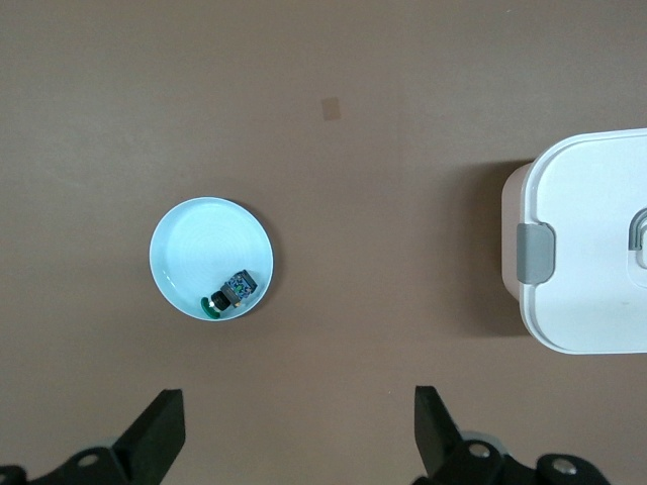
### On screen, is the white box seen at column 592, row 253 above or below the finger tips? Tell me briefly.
In the photo, the white box seen at column 592, row 253 is above the finger tips.

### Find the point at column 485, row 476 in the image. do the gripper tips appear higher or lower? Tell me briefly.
In the image, the gripper tips appear higher than the point at column 485, row 476.

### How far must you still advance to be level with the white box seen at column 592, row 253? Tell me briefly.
0.247 m along the approach axis.

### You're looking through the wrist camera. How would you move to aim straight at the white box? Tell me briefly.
Move the gripper 0.289 m right and 0.034 m up.

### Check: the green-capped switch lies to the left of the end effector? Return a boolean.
True

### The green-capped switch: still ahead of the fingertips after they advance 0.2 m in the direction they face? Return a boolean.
True

